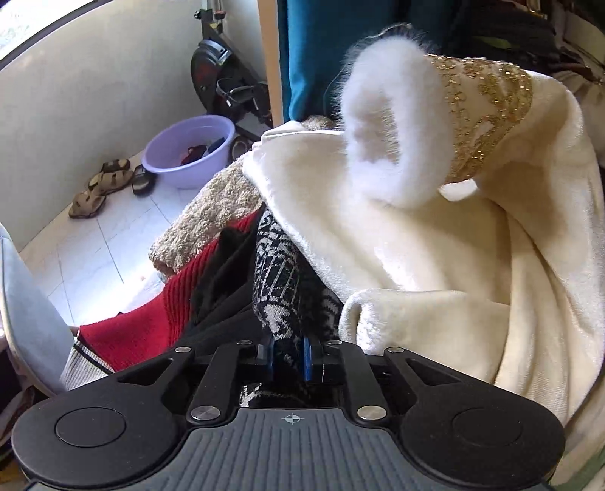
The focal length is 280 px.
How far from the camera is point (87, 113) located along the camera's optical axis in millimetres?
1041

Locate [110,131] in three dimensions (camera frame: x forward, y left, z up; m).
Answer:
(1.210, 0.994, 0.734)

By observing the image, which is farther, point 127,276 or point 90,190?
point 90,190

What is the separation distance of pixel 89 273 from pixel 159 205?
17.66 inches

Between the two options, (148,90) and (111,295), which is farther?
(148,90)

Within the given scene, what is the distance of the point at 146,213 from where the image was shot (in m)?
1.144

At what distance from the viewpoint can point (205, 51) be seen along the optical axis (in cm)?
96.7

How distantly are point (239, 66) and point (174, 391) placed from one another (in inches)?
47.09

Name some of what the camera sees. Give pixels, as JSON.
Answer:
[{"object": "patterned knit", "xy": [287, 272]}, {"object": "white fur cuff", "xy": [385, 132]}, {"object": "cream fleece robe", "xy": [434, 257]}]

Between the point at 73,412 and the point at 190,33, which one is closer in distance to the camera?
the point at 73,412

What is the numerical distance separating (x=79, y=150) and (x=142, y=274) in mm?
894

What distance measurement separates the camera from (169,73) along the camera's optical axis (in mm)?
1203

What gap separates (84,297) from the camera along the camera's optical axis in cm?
97.3

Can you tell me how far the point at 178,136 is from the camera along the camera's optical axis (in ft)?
4.046

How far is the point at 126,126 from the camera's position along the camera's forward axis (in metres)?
1.262

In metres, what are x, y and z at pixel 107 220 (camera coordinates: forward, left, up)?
(1.158, 0.882, 0.210)

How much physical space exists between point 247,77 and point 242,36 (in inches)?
10.71

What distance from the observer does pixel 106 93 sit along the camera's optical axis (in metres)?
1.045
